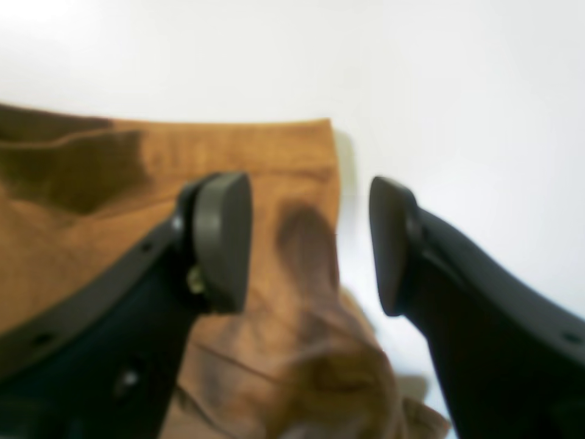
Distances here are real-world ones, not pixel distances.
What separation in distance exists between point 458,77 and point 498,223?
6.4 cm

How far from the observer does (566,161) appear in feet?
0.444

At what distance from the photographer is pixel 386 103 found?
0.440 ft

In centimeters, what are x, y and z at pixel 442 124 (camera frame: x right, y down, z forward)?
(6.2, -3.9, 13.5)

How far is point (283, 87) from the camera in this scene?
13.6cm

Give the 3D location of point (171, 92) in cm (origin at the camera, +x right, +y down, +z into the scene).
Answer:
(-5.0, -5.2, 13.9)

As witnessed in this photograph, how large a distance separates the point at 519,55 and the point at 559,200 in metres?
0.063

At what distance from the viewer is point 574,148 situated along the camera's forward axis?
0.134 m

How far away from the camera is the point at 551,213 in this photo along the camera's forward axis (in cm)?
14.0

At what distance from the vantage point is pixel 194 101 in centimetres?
13.9

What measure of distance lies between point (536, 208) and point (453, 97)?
0.061 meters

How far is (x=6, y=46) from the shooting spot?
0.455 ft

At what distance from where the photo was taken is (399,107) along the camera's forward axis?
0.134 metres

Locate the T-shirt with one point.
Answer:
(37, 231)

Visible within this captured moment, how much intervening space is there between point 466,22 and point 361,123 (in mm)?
55
